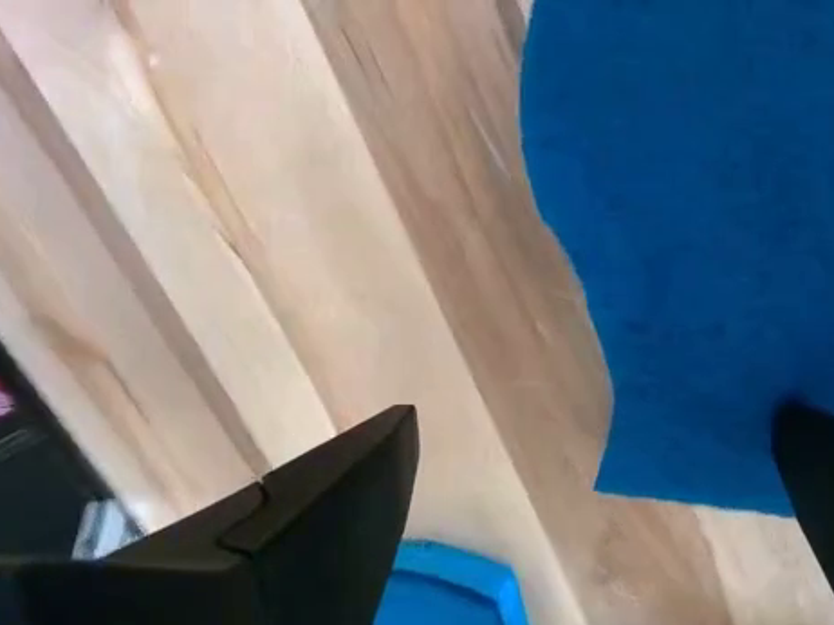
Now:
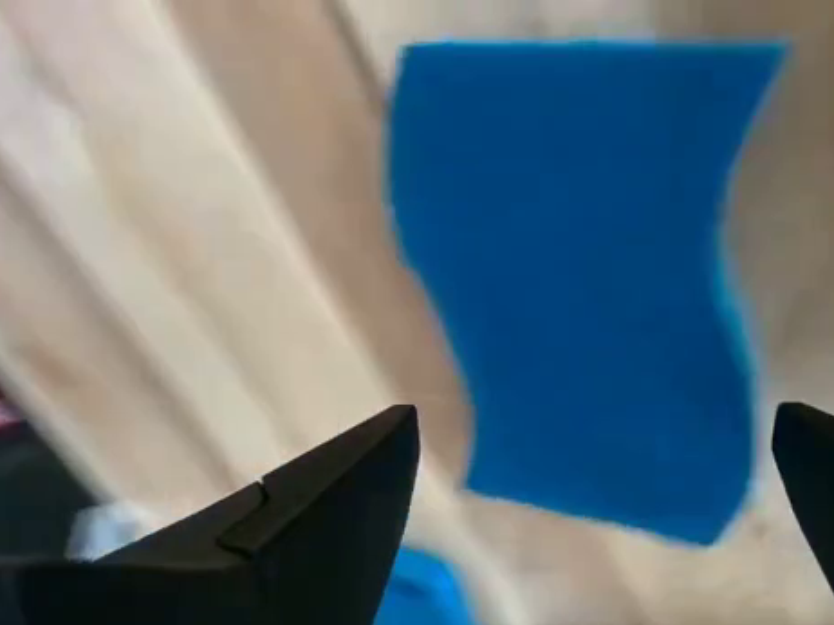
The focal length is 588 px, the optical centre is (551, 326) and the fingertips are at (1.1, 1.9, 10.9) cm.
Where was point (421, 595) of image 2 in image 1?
[487, 604]
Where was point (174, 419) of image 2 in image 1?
[209, 404]
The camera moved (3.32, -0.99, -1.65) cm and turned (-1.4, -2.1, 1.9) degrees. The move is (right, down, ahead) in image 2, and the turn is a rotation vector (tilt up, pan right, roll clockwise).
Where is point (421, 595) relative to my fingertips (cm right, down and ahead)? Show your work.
In image 1: (487, 604)
Lens distortion: small
Corrected for the turn = (487, 604) rotated by (1.4, 2.1, -1.9) degrees = (518, 587)
Shift in x = 518 - 421 = 97 px
Pixels from centre = 518 - 551 = -33 px
Depth = (focal length * move right - pixels from centre * move ahead) / shift = (588 * 3.32 - (-33) * (-1.65)) / 97 = (1952.16 - 54.45) / 97 = 1897.71 / 97 = 19.6 cm
Right of the camera = (x - centre x) * depth / focal length = (421 - 551) * 19.6 / 588 = -4.3 cm
Down from the camera = (y - centre y) * depth / focal length = (595 - 326) * 19.6 / 588 = 9.0 cm
Offset = (right, down, depth) - fingertips = (-4.3, 9.0, 19.6) - (1.1, 1.9, 10.9) = (-5.4, 7.1, 8.7) cm
Between the fingers? no
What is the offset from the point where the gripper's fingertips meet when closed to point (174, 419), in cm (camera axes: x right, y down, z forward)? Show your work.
In image 1: (209, 404)
Lens distortion: small
Corrected for the turn = (209, 404) rotated by (1.4, 2.1, -1.9) degrees = (241, 399)
Shift in x = 241 - 174 = 67 px
Pixels from centre = 241 - 551 = -310 px
Depth = (focal length * move right - pixels from centre * move ahead) / shift = (588 * 3.32 - (-310) * (-1.65)) / 67 = (1952.16 - 511.5) / 67 = 1440.66 / 67 = 21.5 cm
Right of the camera: about -14.0 cm
Down from the camera: about 3.5 cm
Offset = (right, down, depth) - fingertips = (-14.0, 3.5, 21.5) - (1.1, 1.9, 10.9) = (-15.1, 1.6, 10.6) cm
Between the fingers? no
